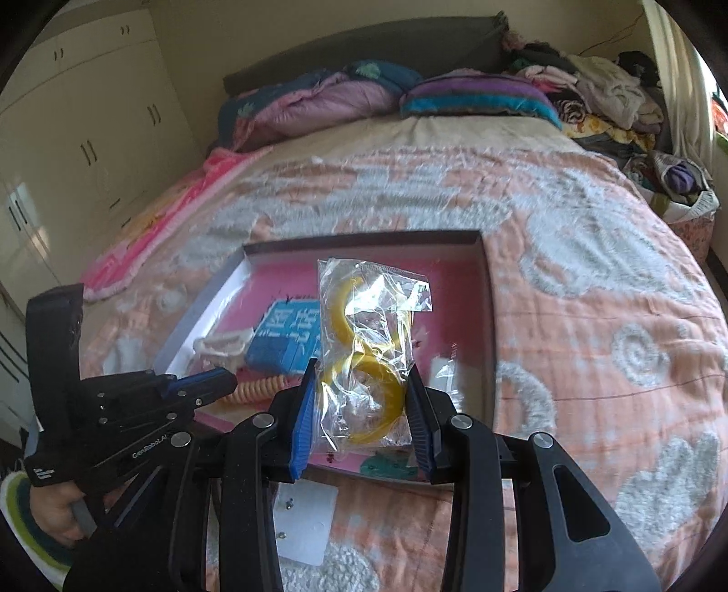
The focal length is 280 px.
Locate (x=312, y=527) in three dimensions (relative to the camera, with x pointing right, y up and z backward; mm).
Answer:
(-32, -145, -131)

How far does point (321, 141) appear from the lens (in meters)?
0.91

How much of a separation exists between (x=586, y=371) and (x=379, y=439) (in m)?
0.17

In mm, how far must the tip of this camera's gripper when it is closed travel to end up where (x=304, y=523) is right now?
113

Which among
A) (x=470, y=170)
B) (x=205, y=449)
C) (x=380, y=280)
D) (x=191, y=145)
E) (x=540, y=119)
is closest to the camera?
(x=205, y=449)

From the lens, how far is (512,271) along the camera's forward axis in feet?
0.83

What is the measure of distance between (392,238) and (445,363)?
0.496 ft

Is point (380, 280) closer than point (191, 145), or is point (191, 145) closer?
point (380, 280)

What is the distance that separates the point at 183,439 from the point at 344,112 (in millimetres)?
1279

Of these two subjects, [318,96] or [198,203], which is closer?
[198,203]

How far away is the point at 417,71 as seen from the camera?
1315 millimetres

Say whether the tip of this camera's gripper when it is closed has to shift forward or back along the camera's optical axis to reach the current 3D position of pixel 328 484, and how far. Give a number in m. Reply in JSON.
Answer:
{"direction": "forward", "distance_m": 0.028}

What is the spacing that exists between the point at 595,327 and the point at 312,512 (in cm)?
26.3

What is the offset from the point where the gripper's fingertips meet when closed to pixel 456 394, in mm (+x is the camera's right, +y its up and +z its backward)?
(59, -25, -35)

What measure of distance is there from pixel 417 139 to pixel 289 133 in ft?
2.41

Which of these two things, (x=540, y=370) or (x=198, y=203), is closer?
(x=540, y=370)

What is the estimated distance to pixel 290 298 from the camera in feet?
0.98

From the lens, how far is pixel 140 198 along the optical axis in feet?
5.65

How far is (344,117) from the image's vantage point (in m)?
1.04

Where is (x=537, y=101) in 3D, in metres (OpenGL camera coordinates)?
(0.653, 0.732, -0.688)

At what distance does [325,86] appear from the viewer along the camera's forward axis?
3.299 ft

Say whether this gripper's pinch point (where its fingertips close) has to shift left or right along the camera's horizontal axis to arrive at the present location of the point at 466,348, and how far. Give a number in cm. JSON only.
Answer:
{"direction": "right", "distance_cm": 8.0}

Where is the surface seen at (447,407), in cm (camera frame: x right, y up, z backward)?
(2.8, -3.6, -8.5)

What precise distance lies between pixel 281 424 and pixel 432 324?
0.18 metres

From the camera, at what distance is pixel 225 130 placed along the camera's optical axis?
108.3 centimetres

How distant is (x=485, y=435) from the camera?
0.220 feet

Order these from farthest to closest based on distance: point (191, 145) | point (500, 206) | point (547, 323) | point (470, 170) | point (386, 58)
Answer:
1. point (191, 145)
2. point (386, 58)
3. point (470, 170)
4. point (500, 206)
5. point (547, 323)
